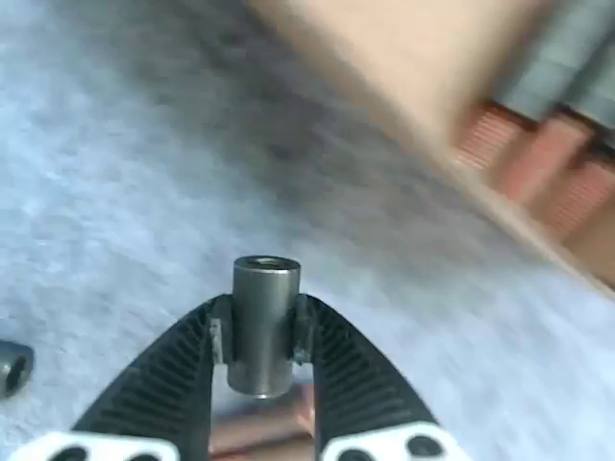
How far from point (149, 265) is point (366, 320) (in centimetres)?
8.1

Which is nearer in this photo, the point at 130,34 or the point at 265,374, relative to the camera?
the point at 265,374

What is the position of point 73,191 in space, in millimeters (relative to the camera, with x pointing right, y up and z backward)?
(-78, 12, -152)

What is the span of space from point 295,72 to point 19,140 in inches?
3.78

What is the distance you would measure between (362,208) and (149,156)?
2.96 inches

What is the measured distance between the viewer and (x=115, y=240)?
15.5 centimetres

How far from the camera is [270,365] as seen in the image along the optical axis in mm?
116

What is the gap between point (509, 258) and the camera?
0.503ft

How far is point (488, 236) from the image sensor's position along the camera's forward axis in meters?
0.153

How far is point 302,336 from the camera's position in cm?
11.6

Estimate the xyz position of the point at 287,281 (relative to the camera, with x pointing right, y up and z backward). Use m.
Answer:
(-0.003, -0.015, -0.114)

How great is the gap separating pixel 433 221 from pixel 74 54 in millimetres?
132

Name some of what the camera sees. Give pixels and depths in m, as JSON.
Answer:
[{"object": "dark sleeve", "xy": [266, 282], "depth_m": 0.112}]

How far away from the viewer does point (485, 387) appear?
164mm

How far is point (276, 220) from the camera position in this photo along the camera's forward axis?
0.503 ft

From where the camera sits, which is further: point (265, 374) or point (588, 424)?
point (588, 424)

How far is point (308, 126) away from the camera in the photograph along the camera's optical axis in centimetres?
14.6
